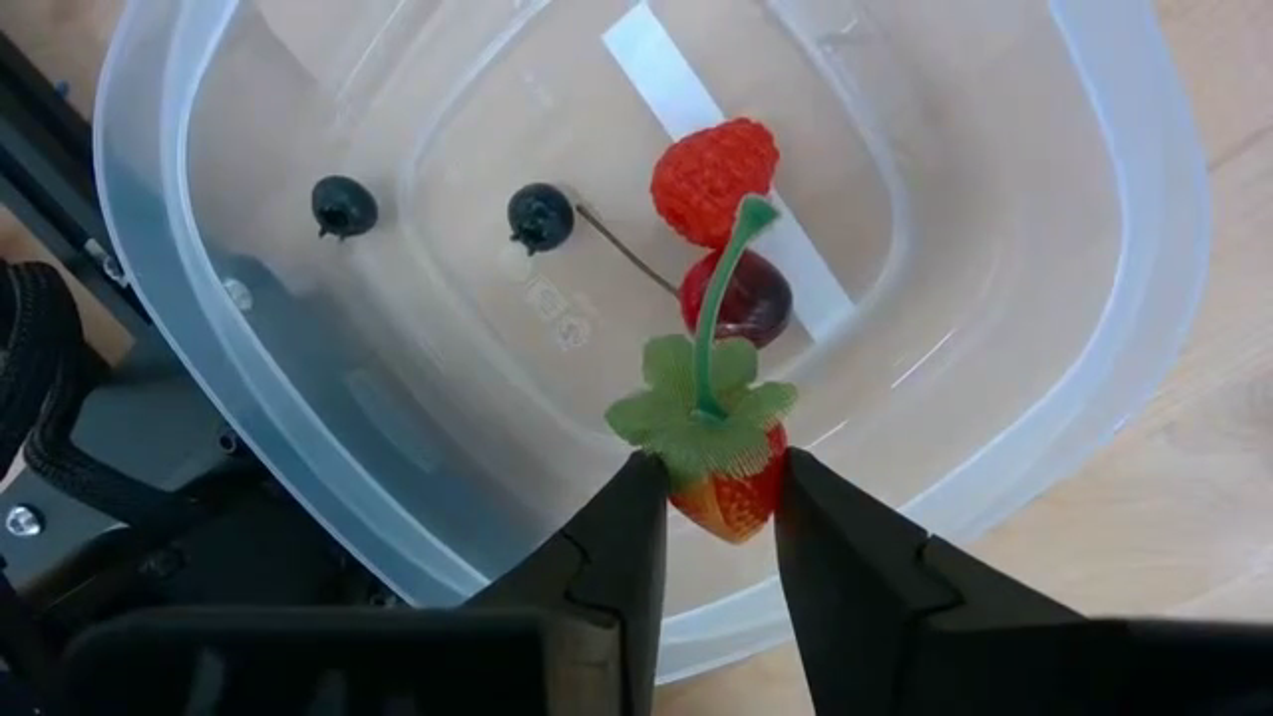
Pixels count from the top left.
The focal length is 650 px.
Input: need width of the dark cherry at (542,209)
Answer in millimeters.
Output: Measured across, the dark cherry at (542,209) comes to 15 millimeters.
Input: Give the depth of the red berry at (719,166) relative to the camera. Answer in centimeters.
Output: The red berry at (719,166) lies at roughly 13 centimeters from the camera.
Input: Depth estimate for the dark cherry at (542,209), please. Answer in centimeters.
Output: The distance from the camera to the dark cherry at (542,209) is 15 centimeters.
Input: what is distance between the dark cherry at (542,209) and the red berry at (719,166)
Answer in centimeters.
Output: distance from the dark cherry at (542,209) to the red berry at (719,166) is roughly 4 centimeters
